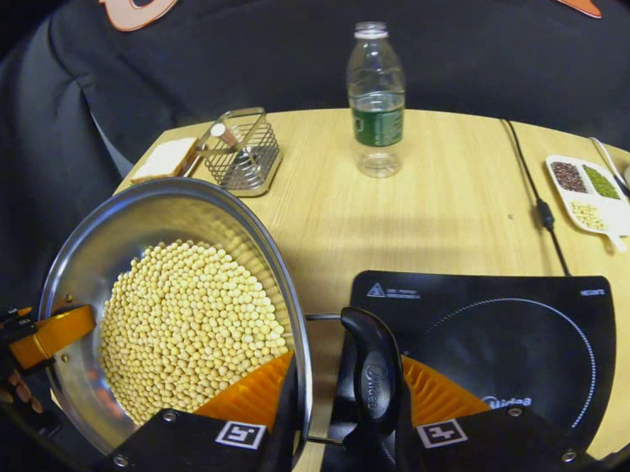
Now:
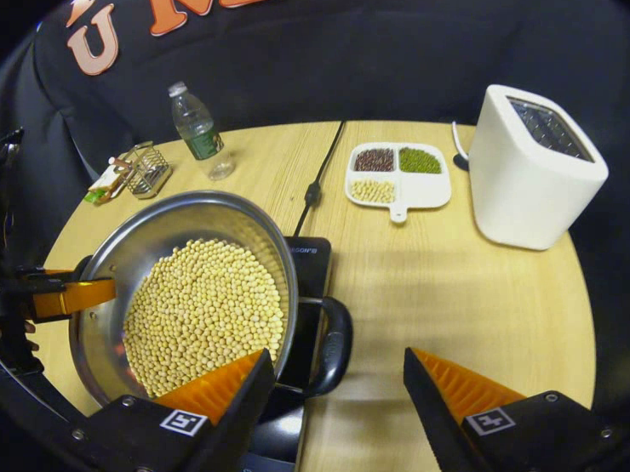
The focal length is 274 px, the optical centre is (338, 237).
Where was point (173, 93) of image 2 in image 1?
[364, 35]
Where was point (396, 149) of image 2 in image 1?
[578, 166]
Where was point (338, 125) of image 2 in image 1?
[500, 124]
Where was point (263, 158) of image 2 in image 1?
[436, 154]
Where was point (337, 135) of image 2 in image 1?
[510, 138]
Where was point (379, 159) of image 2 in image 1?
[570, 176]
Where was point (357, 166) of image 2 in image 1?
[559, 182]
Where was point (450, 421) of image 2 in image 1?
on the gripper
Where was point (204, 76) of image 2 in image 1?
[326, 35]
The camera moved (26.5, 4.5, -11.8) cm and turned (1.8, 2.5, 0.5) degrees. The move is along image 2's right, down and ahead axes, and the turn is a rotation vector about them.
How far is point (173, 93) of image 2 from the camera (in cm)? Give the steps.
Same point in image 1: (364, 35)
Lens distortion: too large to triangulate
Depth by eye ≈ 30.2 cm
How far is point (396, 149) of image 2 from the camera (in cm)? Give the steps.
Same point in image 1: (578, 166)
Lens distortion: too large to triangulate
Depth by eye ≈ 41.8 cm
